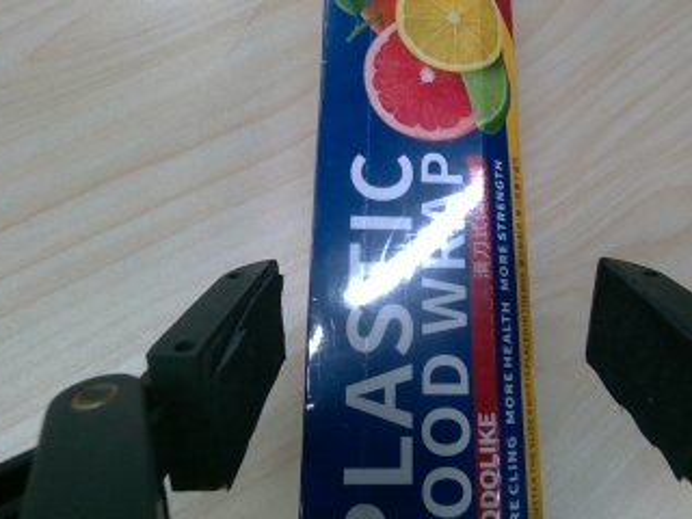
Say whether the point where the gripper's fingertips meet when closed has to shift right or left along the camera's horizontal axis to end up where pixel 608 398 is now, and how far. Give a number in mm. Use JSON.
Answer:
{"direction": "right", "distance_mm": 68}

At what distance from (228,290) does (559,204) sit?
0.422ft

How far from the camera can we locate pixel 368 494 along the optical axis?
9.1 cm

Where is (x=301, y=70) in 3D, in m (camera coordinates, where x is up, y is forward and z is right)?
(0.068, 0.170, -0.015)

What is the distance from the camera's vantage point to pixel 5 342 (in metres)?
0.14

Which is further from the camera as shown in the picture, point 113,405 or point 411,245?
point 411,245

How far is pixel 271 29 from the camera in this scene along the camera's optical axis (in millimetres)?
173

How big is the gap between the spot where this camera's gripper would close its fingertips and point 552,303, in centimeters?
6.8

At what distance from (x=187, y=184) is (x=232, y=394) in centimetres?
10.0

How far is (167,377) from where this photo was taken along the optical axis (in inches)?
2.67

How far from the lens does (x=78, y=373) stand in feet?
0.47

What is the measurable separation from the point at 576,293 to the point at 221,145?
132 millimetres

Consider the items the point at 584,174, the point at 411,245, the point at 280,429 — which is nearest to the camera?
the point at 411,245

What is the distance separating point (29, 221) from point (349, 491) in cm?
12.8

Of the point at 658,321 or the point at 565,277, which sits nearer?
the point at 658,321

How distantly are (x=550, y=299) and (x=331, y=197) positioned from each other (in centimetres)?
9.4

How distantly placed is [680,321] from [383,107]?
0.07 meters

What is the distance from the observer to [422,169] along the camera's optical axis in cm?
10.6

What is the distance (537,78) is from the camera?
17.6 cm

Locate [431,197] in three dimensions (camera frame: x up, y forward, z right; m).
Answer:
(0.014, 0.104, 0.019)

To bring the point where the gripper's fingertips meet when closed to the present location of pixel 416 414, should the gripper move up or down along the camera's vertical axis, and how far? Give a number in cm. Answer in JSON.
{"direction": "down", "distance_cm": 2.4}

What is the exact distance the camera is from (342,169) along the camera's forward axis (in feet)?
0.35

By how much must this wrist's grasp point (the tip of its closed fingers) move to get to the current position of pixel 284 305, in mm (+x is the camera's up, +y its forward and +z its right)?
(-7, 40, -40)

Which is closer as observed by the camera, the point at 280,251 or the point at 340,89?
the point at 340,89

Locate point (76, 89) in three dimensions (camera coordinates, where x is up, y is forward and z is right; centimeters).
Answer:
(5.6, 16.3, -8.8)

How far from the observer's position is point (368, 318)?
9.8 cm

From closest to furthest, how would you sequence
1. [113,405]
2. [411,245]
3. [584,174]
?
[113,405], [411,245], [584,174]
